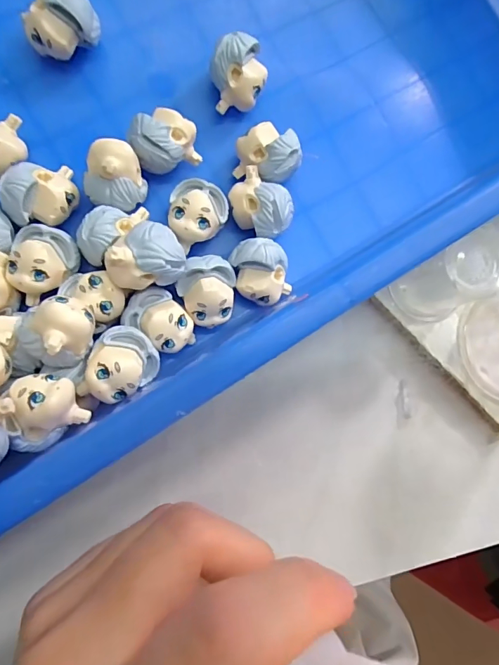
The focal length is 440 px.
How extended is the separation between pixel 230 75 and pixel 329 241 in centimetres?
8.2

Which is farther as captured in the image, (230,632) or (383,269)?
(383,269)

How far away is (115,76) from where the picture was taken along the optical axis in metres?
0.19

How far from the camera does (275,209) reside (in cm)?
17.8

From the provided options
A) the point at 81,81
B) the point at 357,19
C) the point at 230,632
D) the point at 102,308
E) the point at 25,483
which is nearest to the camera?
the point at 230,632

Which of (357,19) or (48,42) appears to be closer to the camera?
(48,42)

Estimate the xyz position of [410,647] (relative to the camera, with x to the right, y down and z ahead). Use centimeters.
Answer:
(12.3, 23.9, 33.5)

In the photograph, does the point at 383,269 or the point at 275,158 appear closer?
the point at 383,269

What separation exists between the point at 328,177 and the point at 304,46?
0.06 m

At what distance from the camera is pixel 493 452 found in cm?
21.5

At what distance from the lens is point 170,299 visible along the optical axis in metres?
0.18

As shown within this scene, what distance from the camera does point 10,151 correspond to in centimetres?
16.8

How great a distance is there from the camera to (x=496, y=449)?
0.704 feet

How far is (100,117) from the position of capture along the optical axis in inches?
7.47

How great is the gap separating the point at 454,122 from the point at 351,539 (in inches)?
8.10

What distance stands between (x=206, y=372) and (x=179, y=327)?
0.04 metres

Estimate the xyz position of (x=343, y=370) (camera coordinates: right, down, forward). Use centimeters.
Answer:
(4.4, 1.7, 20.5)

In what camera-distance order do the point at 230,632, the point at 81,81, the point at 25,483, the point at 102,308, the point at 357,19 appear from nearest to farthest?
the point at 230,632 < the point at 25,483 < the point at 102,308 < the point at 81,81 < the point at 357,19

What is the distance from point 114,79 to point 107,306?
0.342ft

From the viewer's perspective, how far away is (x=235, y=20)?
20.2 centimetres

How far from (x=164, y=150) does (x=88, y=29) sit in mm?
57

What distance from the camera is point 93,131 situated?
0.620ft

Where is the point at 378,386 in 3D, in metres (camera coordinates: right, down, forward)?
(0.061, 0.025, 0.208)
